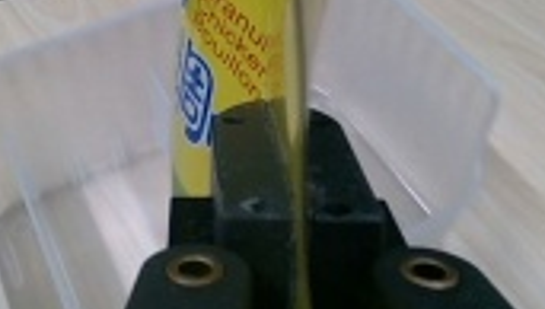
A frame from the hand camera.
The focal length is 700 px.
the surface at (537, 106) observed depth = 419 millimeters
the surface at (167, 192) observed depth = 369 millimeters
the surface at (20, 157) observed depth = 343 millimeters
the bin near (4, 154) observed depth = 337 millimeters
